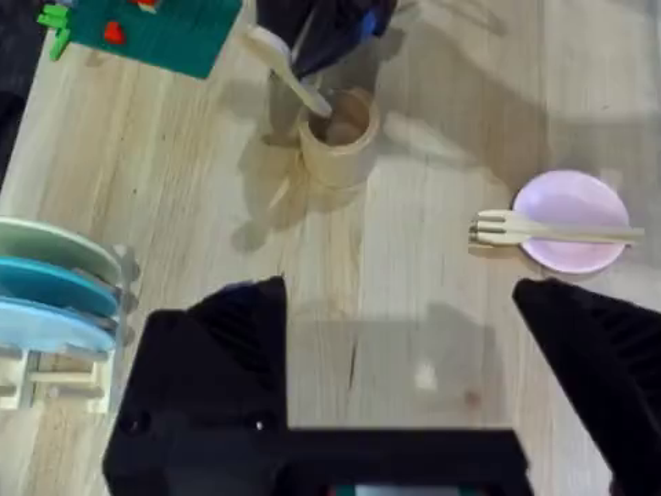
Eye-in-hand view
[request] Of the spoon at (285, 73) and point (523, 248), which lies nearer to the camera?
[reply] the spoon at (285, 73)
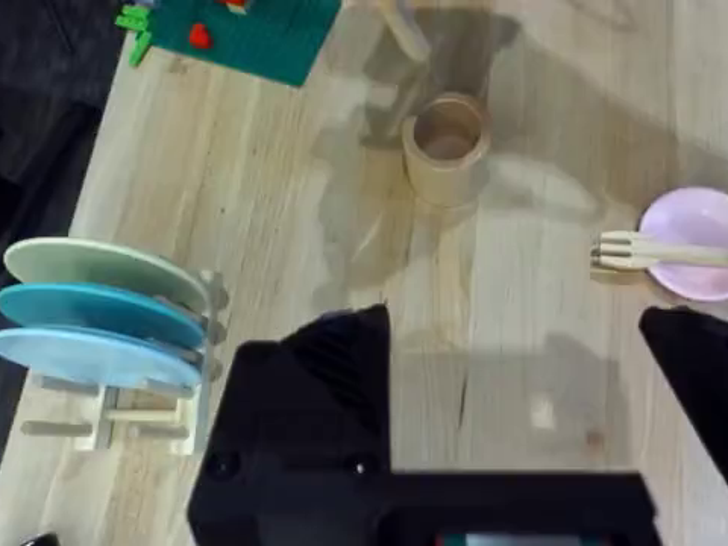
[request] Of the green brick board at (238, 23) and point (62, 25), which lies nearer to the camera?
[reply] the green brick board at (238, 23)
